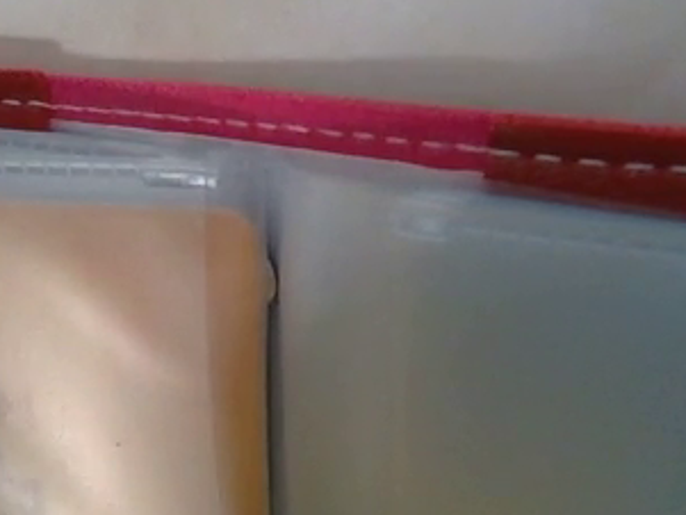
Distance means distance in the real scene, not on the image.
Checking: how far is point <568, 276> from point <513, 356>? 0.8cm.
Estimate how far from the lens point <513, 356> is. 7.5cm.
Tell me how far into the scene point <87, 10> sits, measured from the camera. 8.3cm.
